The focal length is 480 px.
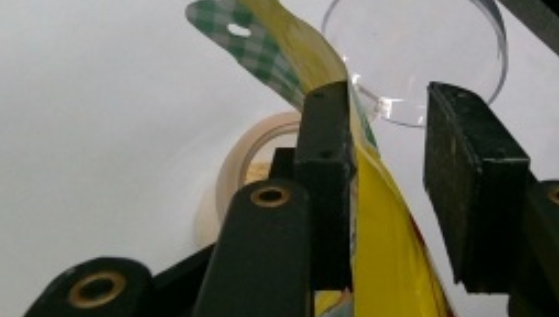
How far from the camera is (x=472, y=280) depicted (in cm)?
8.4

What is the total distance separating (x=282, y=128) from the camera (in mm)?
229

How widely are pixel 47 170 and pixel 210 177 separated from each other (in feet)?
0.291

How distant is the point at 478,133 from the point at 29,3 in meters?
0.310

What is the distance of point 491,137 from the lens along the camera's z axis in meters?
0.081

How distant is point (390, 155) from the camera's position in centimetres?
34.8

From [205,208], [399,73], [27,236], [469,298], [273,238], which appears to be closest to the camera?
[273,238]

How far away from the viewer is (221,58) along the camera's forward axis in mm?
334

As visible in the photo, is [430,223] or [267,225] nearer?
[267,225]

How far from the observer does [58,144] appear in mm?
290

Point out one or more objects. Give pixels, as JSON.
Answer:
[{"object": "green checked top seal", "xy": [254, 34]}]

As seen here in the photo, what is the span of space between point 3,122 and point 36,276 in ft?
0.287

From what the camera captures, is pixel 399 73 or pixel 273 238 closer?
pixel 273 238

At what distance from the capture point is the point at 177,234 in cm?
29.2

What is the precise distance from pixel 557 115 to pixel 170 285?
16.93 inches

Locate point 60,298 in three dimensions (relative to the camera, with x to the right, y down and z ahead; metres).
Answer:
(-0.026, 0.017, 0.063)

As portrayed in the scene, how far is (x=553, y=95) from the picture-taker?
41.1 cm

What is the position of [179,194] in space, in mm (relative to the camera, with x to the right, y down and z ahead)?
(-59, 21, 300)
